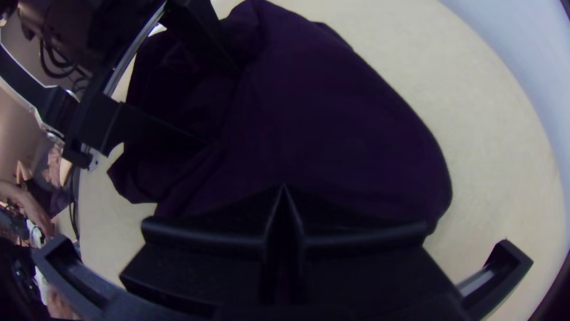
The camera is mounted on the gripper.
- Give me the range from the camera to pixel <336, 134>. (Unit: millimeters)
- 135 millimeters
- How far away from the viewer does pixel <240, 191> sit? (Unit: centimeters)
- 13.6 centimeters
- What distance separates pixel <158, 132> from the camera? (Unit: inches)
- 4.2 inches
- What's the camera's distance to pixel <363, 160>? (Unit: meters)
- 0.130 meters
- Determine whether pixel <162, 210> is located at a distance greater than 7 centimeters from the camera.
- yep
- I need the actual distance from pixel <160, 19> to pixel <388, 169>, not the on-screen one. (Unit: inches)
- 7.6 inches
